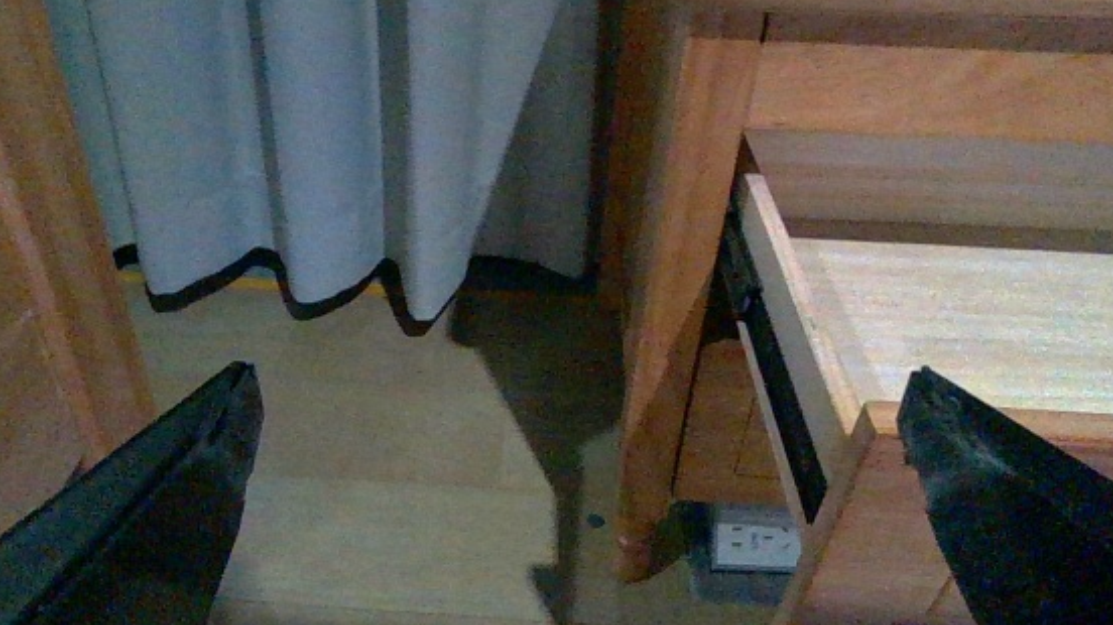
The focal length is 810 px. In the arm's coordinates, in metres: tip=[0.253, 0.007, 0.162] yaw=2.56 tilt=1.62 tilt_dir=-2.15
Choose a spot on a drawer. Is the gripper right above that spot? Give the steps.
Drawer: at (1041, 333)
Where the gripper would land: below the image
Offset right in the image ~ 0.254 m
Offset up in the image ~ 0.235 m
Image right, in the arm's axes = (cos(yaw), sin(yaw)) = (cos(2.56), sin(2.56)) = (-0.836, 0.549)
Image up, in the arm's axes = (-sin(yaw), cos(yaw)) = (-0.549, -0.836)
Move = offset right * image right + offset up * image up = 0.254 * (-0.836, 0.549) + 0.235 * (-0.549, -0.836) = (-0.341, -0.057) m
Goal = tip + move = (0.253, 0.007) + (-0.341, -0.057) = (-0.088, -0.050) m
Length of the move = sqrt((-0.341)**2 + (-0.057)**2) = 0.346 m
Lined up (within 0.02 m)? 0.346 >= 0.02, so no
